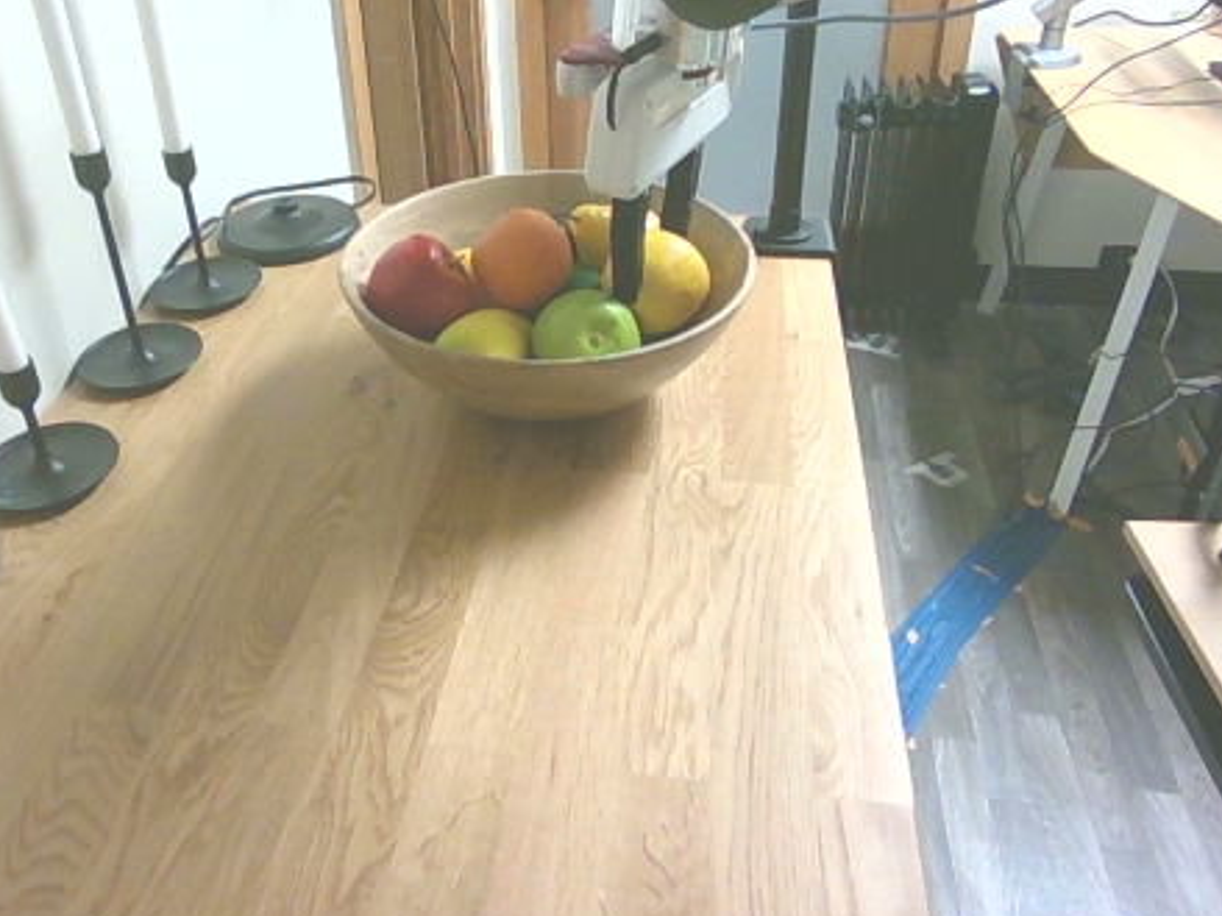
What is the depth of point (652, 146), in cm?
71.0
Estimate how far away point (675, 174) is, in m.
0.83
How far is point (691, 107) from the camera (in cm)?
75.9
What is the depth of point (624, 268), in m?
0.78
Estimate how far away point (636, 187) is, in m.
0.70
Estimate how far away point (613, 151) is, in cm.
69.3
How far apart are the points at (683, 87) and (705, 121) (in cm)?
6.1
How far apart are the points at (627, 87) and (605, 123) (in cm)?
2.6
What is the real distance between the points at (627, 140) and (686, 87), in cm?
9.0
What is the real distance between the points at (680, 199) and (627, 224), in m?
0.10
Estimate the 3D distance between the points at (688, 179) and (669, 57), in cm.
14.2
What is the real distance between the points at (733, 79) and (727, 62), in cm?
2.1
